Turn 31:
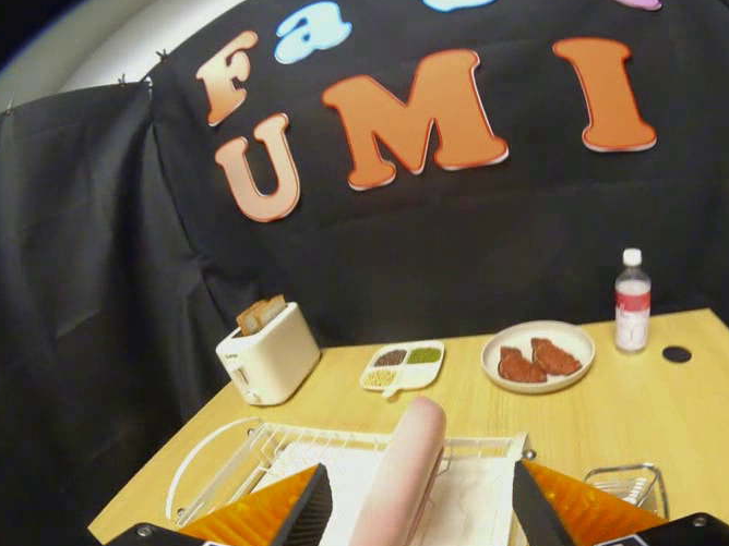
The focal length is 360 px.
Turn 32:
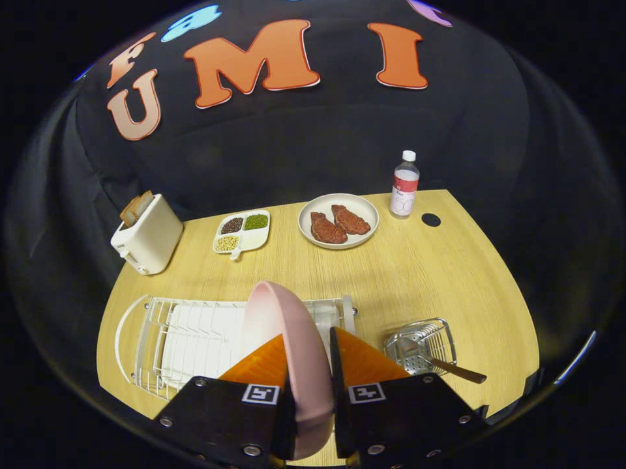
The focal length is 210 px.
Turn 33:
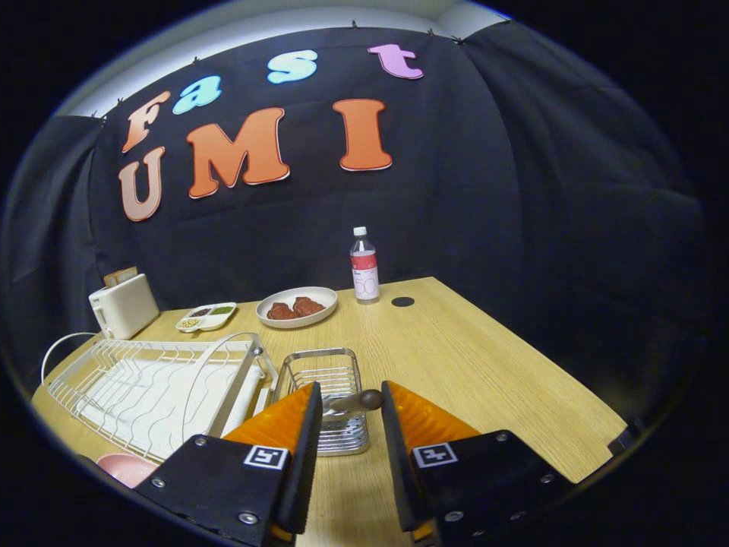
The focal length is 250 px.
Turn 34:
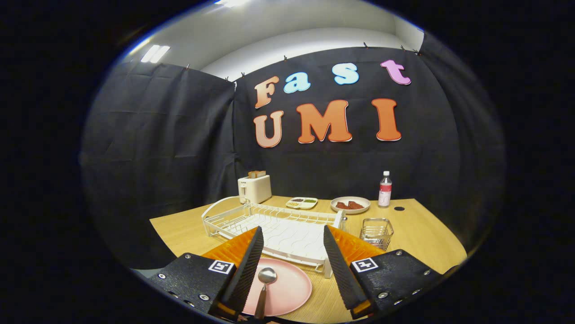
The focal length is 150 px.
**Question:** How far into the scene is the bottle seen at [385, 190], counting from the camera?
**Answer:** about 0.569 m

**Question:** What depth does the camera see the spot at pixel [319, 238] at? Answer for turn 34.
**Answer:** about 0.389 m

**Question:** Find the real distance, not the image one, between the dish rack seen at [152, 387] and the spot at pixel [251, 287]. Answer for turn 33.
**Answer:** about 0.514 m

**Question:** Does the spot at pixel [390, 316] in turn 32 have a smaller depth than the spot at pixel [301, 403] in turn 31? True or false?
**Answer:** true

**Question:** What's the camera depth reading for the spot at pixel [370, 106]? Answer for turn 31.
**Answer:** about 0.718 m

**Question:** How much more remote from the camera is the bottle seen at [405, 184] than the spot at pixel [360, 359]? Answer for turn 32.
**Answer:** about 0.346 m

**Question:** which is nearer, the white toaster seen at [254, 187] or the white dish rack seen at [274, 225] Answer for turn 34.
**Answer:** the white dish rack

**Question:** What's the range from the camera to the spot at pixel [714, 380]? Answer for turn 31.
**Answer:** about 0.306 m

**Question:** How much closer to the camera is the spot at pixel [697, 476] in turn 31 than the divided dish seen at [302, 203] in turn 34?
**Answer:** 0.540 m

